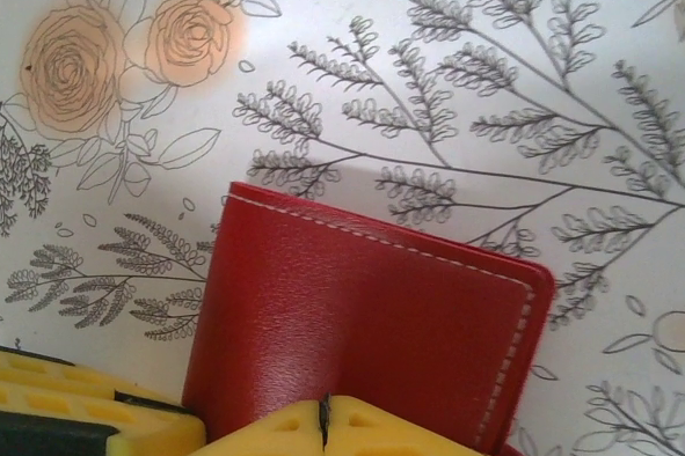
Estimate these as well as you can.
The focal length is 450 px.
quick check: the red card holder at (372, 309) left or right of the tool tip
Right, that's it.
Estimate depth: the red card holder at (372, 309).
Roughly 0.098 m.
